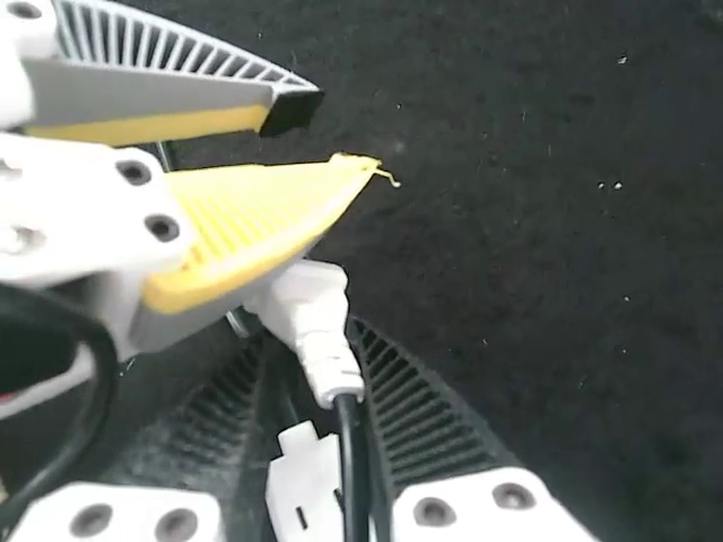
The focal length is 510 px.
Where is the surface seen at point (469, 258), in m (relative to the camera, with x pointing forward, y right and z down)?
(0.194, 0.043, -0.002)

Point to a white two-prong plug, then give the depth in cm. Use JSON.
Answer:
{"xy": [311, 311], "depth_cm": 11.5}

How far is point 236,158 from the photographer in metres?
0.208

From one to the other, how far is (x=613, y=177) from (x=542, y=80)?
0.170 ft

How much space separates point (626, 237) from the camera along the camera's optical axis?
7.72 inches

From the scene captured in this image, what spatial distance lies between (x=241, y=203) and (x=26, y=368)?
0.147ft

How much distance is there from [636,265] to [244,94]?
155mm

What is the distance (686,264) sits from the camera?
7.56 inches

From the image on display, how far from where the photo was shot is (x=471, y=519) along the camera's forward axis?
72 mm

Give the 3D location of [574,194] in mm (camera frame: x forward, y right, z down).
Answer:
(202, 86, -27)

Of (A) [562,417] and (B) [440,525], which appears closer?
(B) [440,525]

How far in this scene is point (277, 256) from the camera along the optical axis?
0.323 ft

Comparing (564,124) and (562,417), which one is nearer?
(562,417)

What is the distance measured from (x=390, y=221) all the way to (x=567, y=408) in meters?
0.091

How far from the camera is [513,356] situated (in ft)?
0.597

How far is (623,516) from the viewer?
164 millimetres

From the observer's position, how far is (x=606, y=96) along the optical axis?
21.7 cm
